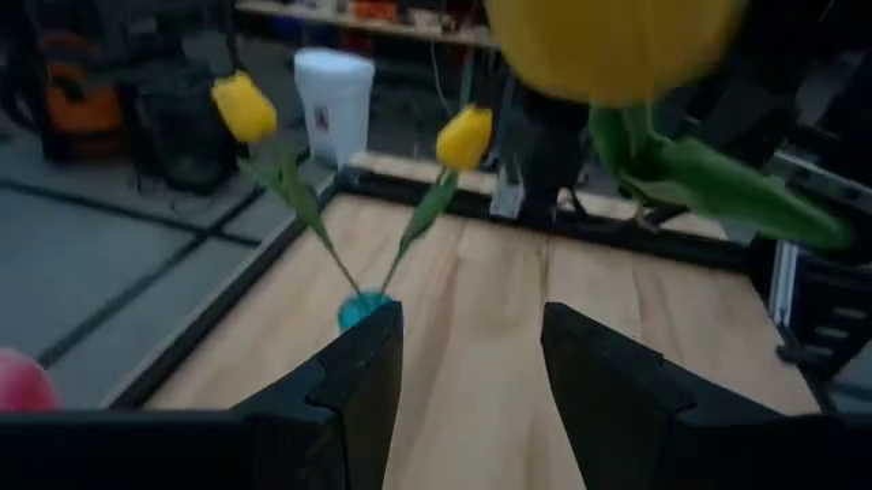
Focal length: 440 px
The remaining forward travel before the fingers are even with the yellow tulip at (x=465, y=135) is 21.1 centimeters.
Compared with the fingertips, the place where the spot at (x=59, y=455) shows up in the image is lower.
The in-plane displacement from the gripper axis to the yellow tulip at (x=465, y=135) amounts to 0.7 centimeters right and 2.6 centimeters up.
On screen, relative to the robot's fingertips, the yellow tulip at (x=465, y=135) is higher.
